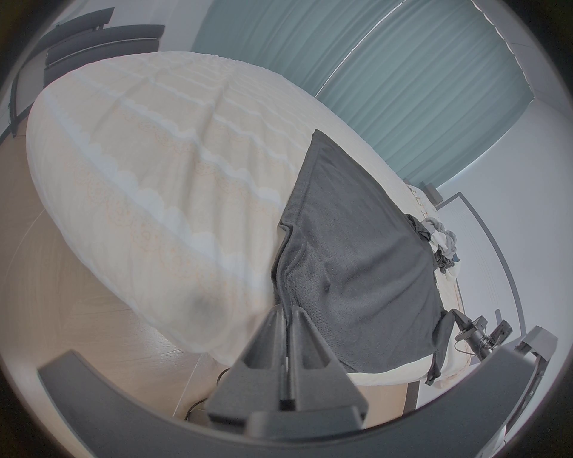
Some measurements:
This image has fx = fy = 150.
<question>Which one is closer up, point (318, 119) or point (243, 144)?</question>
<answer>point (243, 144)</answer>
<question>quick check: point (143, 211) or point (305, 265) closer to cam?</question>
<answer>point (143, 211)</answer>
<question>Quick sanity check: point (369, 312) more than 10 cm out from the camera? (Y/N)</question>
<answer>Y</answer>
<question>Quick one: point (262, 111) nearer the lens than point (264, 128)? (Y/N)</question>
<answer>N</answer>
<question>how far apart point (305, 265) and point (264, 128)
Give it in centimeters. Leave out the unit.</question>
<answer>21.7</answer>
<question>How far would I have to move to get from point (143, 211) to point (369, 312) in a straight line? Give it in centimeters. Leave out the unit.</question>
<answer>21.5</answer>
